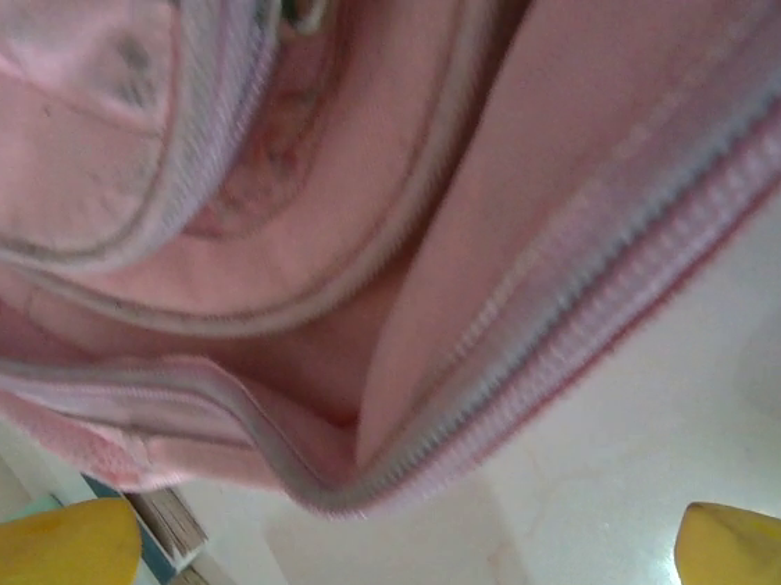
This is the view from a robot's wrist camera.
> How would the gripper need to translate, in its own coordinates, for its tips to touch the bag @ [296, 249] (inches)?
left: 0.8 inches, then up: 1.7 inches, then forward: 0.9 inches
